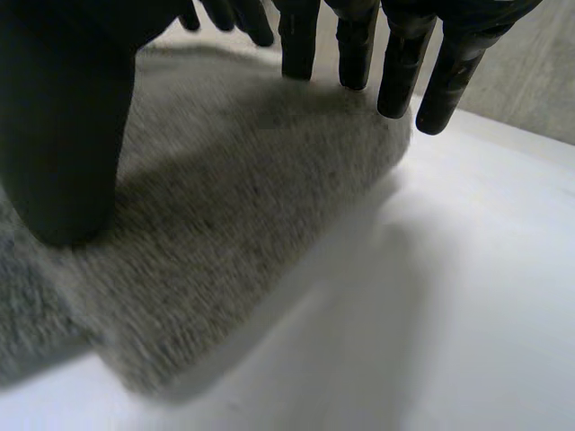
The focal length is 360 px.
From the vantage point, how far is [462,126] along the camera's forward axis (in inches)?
19.81

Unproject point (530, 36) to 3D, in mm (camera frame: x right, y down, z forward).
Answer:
(344, -247, 491)

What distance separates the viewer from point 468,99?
565 millimetres

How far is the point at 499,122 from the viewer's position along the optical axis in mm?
539

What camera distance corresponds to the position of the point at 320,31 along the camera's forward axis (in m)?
0.72

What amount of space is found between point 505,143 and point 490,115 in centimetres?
11.1

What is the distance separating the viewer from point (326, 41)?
2.362 feet

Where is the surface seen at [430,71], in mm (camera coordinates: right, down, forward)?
(247, -238, 593)

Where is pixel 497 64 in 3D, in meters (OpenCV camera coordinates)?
(0.320, -0.223, 0.526)

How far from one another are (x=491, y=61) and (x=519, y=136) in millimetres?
126

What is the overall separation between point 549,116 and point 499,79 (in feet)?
0.29

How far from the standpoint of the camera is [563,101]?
1.593 feet

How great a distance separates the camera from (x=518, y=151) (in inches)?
17.49

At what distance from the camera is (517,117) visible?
526 mm

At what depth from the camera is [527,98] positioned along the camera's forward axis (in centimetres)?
51.2
